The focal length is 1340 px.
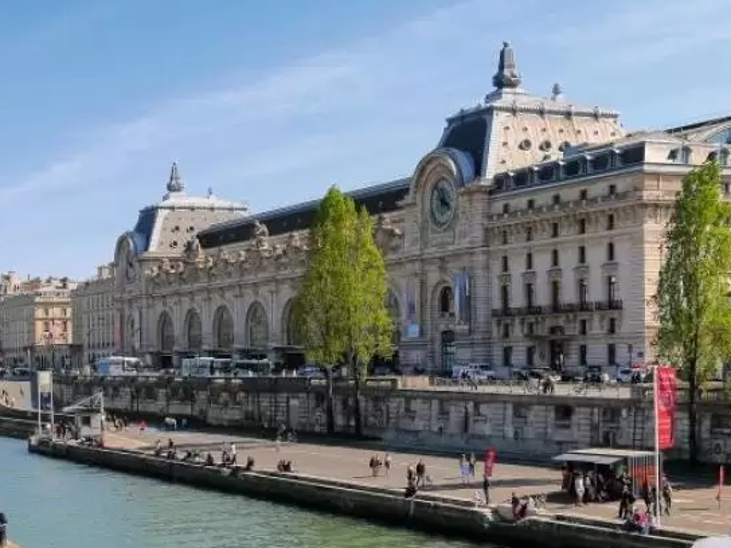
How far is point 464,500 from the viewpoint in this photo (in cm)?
4769

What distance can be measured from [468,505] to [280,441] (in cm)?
3283

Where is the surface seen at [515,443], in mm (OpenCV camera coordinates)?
(7144, 8108, 63804)

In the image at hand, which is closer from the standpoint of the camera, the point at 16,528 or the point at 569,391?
the point at 16,528

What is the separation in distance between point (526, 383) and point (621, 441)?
464 inches

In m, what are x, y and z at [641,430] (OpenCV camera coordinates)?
(11.75, 6.66, 56.92)

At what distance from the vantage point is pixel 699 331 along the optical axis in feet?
177

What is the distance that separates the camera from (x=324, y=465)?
208ft

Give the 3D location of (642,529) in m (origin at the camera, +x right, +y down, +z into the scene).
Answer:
(8.16, 7.53, 39.37)

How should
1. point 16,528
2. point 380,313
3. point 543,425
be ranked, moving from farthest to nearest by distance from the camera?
point 380,313
point 543,425
point 16,528

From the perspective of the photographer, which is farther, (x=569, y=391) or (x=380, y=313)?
(x=380, y=313)

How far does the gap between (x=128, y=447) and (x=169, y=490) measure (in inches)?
638

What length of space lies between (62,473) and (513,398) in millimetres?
26203

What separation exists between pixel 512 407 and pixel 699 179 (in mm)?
15224

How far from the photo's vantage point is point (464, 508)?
151ft

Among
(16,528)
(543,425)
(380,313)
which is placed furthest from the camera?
(380,313)

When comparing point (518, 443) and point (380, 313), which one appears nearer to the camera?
point (518, 443)

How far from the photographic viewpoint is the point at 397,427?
75157mm

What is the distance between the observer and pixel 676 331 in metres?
54.4

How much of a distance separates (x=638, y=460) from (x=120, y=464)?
1421 inches

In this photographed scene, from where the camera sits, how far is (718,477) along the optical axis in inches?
2018

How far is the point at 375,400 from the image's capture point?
78.2m

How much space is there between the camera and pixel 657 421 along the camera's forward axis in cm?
4459
